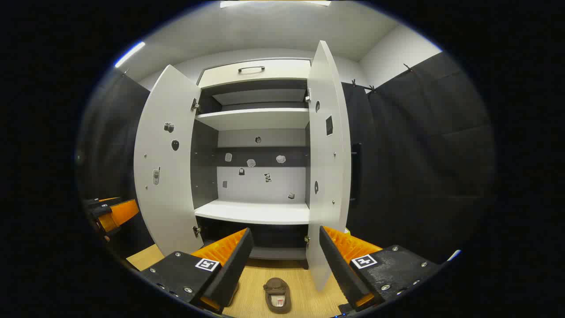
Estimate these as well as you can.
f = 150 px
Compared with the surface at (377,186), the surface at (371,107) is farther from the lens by 6.5 inches.
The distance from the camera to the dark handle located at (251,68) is 20.9 inches.
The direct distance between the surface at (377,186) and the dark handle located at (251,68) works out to 48.9 inches.
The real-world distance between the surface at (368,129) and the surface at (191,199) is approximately 52.5 inches.
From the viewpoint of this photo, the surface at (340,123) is 9.0 inches away.
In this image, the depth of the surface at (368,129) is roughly 40.2 inches.
